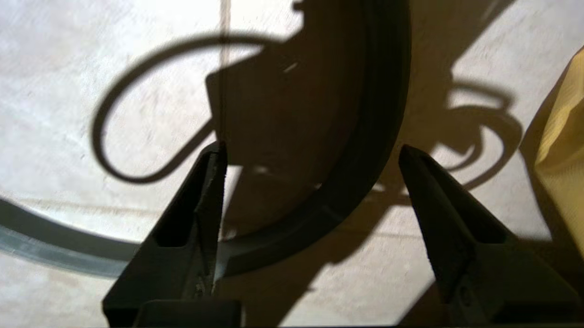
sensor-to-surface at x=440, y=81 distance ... 0.145 m.
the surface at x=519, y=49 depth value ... 0.139 m.
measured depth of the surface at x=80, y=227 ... 0.180 m.
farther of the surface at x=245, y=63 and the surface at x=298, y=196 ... The surface at x=298, y=196.
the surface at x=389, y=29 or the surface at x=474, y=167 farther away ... The surface at x=474, y=167.
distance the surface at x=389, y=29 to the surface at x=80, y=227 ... 0.197 m.
